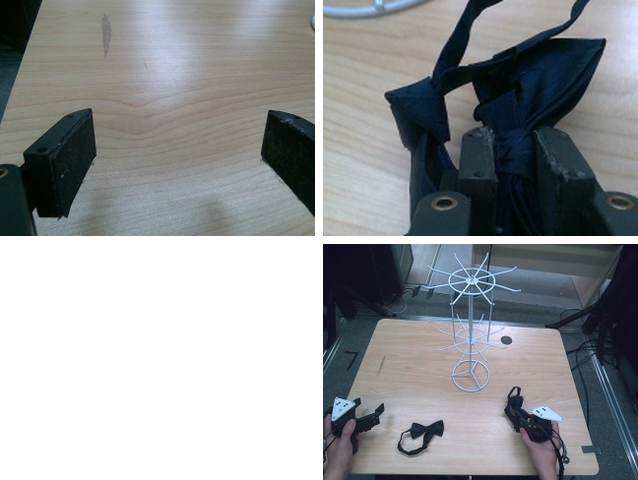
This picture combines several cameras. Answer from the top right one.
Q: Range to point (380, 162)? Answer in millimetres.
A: 142 millimetres
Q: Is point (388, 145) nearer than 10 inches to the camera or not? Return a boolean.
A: True
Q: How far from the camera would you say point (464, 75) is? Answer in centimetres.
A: 12.1 centimetres
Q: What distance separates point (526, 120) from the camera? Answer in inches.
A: 4.3 inches
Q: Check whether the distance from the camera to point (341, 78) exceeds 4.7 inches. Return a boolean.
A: True
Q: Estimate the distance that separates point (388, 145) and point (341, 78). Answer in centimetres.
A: 6.0 centimetres
